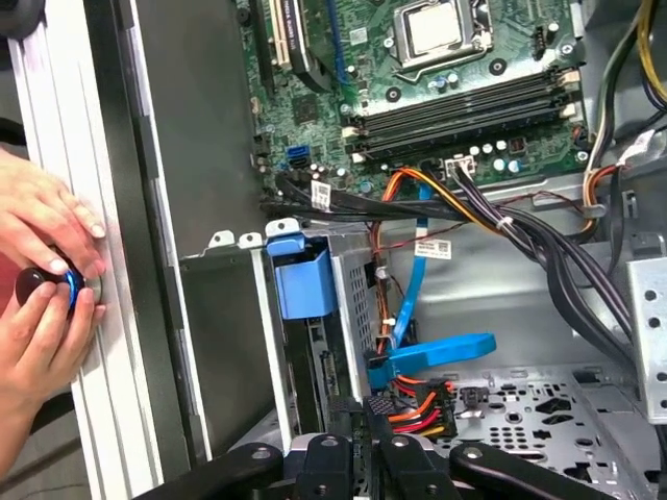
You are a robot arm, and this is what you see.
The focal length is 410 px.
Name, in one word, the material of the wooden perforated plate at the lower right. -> Metal
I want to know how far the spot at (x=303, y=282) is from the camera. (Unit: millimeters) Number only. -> 197
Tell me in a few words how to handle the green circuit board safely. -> Ground yourself; hold its edges.
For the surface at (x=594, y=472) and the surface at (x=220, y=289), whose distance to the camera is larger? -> surface at (x=220, y=289)
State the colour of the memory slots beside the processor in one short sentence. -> The memory slots are black.
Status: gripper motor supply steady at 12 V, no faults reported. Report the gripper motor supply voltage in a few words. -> 12 V
